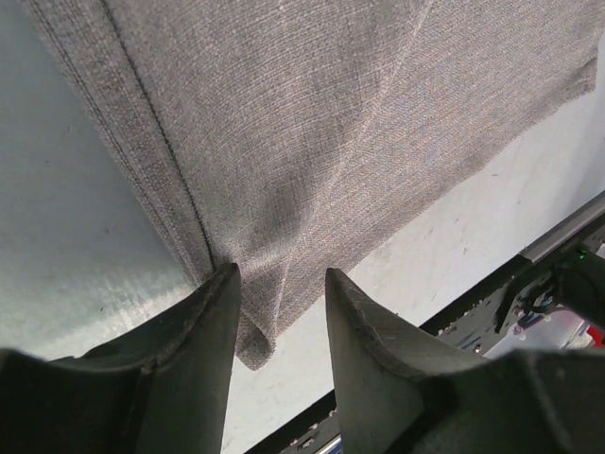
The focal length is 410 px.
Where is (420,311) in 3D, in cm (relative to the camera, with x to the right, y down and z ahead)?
(8.4, 6.1, 29.5)

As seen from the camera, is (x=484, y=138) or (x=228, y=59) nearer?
(x=228, y=59)

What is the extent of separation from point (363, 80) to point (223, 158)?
0.06 meters

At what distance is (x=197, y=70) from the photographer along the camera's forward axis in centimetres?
10.2

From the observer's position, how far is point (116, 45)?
3.40 inches

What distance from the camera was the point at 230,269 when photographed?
5.38 inches

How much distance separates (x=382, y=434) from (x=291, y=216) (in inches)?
3.68

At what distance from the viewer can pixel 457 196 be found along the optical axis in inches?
9.37

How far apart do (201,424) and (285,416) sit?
0.17m

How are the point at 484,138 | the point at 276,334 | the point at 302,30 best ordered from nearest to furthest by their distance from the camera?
1. the point at 302,30
2. the point at 276,334
3. the point at 484,138

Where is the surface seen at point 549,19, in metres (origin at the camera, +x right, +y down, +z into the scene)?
(0.115, -0.096, 0.194)

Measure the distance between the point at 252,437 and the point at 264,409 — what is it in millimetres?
25

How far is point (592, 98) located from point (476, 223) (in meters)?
0.12

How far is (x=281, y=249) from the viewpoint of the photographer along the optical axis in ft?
0.50

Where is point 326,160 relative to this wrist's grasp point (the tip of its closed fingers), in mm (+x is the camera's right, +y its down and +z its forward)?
(18, -42, -2)

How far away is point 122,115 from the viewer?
0.10 metres

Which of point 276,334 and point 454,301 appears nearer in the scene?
point 276,334

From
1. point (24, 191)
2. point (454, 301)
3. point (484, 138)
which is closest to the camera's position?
point (24, 191)

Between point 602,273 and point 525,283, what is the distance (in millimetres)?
89

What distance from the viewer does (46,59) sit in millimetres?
85

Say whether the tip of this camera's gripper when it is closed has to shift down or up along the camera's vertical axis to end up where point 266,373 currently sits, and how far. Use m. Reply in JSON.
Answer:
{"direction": "down", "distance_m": 0.057}

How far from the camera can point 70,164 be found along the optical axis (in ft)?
0.33

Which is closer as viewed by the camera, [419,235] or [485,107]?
[485,107]

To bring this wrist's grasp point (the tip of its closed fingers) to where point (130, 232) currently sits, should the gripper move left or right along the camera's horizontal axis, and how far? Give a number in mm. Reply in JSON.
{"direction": "left", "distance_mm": 42}

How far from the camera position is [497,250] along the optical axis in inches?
12.85

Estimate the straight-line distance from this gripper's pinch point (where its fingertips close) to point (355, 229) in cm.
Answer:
5.0

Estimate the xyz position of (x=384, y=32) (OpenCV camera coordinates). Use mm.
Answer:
(26, -63, 132)
